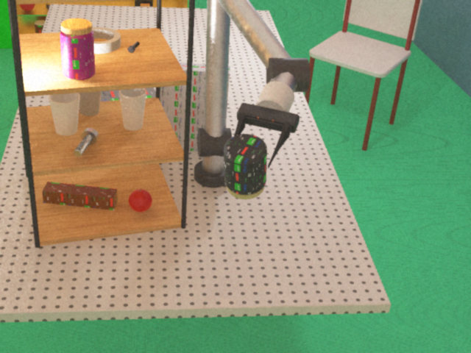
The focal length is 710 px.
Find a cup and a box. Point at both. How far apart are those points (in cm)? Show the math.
Cup: pixel (65, 112), depth: about 170.3 cm
Box: pixel (79, 195), depth: about 182.4 cm
Difference across the image: about 20.3 cm
Depth difference = 182.4 - 170.3 = 12.1 cm
Straight-line distance = sqrt(difference across the image^2 + depth difference^2) = sqrt(20.3^2 + 12.1^2) = 23.6 cm
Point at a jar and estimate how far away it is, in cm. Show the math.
Location: (245, 165)
Opposite edges: (245, 134), (245, 198)
Size in pixels = 198 - 134 = 64 px
Physical size: about 13.4 cm
Depth = focal length * physical size / size in pixels = 710 * 13.4 / 64 = 148.7 cm
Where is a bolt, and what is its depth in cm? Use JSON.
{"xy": [87, 140], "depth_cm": 168.4}
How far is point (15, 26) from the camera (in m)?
1.409
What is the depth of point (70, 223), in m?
1.780
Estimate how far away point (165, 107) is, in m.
2.061
